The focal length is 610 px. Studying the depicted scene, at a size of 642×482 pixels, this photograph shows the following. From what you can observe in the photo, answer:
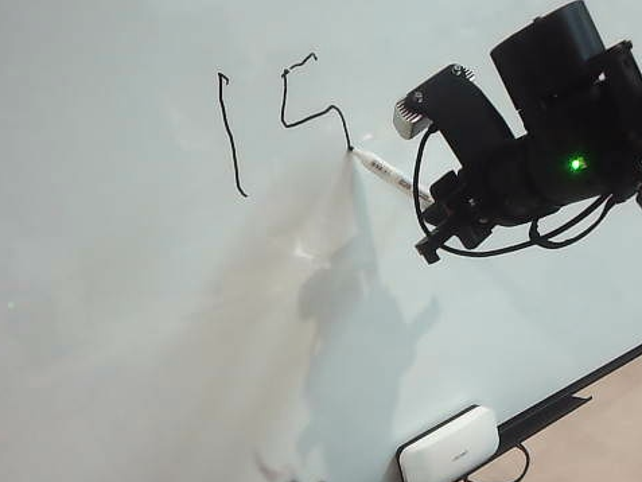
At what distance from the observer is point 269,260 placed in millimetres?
574

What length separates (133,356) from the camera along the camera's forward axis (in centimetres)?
53.5

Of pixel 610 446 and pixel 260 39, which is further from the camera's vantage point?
pixel 610 446

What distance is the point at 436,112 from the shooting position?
17.49 inches

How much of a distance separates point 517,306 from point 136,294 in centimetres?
43.6

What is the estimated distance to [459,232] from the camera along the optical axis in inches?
17.67

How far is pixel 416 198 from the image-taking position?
0.49 meters

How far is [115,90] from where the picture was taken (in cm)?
49.8

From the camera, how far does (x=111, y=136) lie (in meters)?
0.50

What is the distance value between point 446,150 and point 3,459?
489 mm

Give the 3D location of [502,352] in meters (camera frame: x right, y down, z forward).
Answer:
(0.219, 0.134, 0.719)

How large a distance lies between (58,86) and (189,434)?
0.32 metres

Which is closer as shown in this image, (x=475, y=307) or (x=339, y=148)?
(x=339, y=148)

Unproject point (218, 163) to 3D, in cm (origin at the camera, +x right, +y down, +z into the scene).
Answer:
(-8.8, -6.7, 54.1)

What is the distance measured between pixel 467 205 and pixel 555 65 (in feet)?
0.42

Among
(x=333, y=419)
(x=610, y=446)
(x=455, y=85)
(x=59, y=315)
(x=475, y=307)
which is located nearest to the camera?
(x=455, y=85)

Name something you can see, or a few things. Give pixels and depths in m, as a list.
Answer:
- whiteboard (85, 379): 0.522 m
- marker pen (388, 173): 0.610 m

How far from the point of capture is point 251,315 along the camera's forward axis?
57.5 cm
